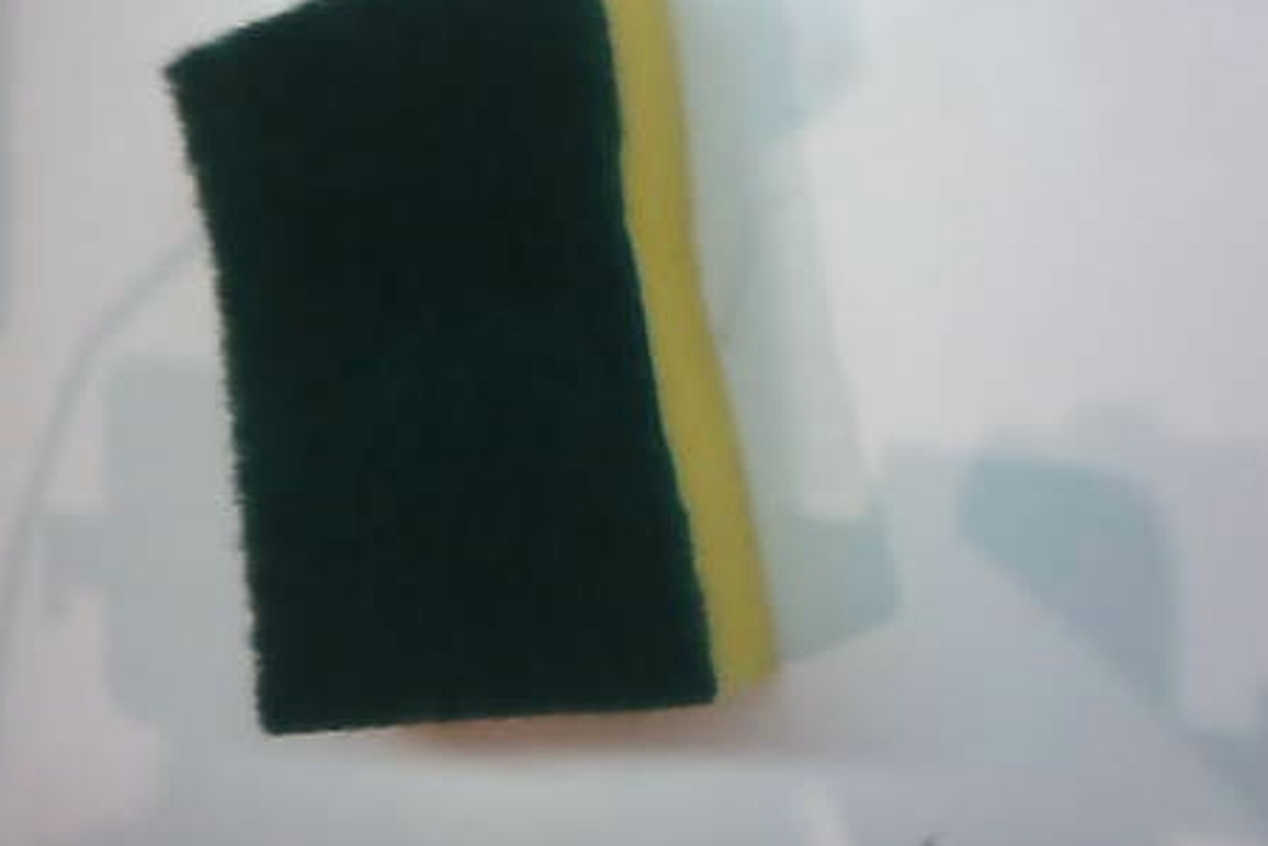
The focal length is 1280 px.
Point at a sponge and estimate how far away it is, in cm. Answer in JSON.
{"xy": [496, 522], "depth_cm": 17.6}
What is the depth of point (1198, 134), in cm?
16.2
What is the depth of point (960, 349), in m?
0.175
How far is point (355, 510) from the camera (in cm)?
18.7
